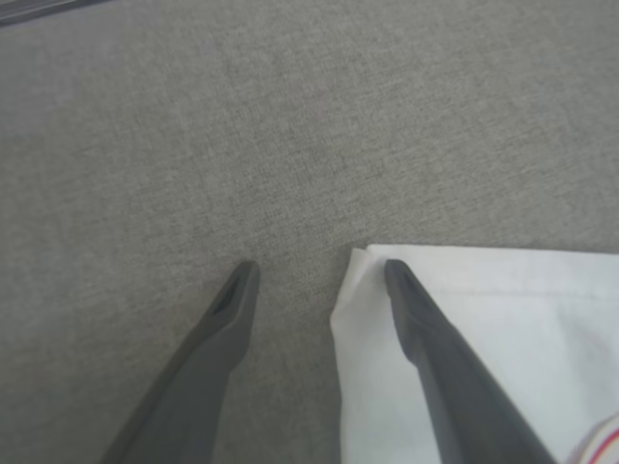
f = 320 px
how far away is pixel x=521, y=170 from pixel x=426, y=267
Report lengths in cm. approximately 5.6 cm
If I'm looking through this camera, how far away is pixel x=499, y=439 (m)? approximately 0.048 m
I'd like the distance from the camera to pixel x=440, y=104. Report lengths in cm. approximately 11.4 cm
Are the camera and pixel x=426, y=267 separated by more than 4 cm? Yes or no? yes
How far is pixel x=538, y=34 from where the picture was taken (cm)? approximately 12.2 cm
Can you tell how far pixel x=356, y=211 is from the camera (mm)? approximately 107 mm
